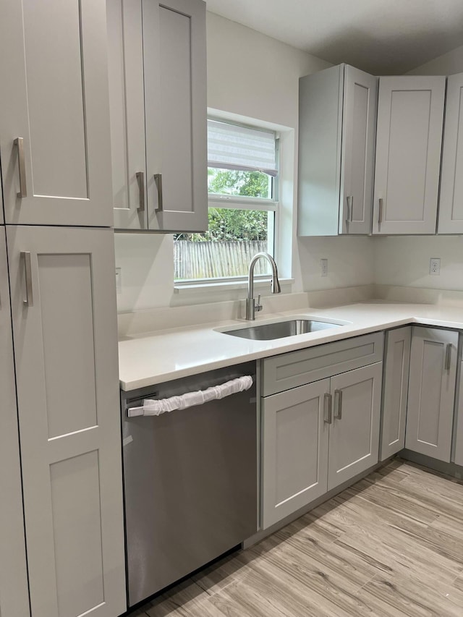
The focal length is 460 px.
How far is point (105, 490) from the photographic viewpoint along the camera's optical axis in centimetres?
140

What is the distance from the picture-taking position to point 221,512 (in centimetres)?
177

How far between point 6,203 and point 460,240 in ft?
9.07

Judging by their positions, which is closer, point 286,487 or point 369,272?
point 286,487

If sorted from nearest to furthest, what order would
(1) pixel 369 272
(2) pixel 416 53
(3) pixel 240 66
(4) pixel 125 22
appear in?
(4) pixel 125 22 < (3) pixel 240 66 < (2) pixel 416 53 < (1) pixel 369 272

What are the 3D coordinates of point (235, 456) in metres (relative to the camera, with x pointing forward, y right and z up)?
(1.78, 0.02, -0.58)

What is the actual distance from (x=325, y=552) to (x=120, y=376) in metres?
1.25

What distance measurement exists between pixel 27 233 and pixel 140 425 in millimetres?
685

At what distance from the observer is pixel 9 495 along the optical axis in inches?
47.7

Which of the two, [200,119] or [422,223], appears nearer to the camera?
[200,119]

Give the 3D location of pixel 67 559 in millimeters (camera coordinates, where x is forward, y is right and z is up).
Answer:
(1347, -483, -740)

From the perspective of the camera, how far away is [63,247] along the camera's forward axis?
125cm

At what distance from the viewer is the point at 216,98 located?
2.30 m

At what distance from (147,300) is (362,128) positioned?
1.64 m

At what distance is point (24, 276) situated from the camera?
1.19 m

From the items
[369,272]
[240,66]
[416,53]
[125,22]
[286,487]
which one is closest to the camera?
[125,22]

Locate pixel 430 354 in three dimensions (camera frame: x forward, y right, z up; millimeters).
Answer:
(2572, 1122, -256)

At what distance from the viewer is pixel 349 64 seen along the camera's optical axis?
3.01 metres

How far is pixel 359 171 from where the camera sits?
2717 millimetres

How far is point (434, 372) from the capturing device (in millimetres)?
2564

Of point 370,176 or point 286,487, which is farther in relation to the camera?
point 370,176

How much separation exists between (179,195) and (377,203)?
1510 millimetres

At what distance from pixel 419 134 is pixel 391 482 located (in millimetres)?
2038
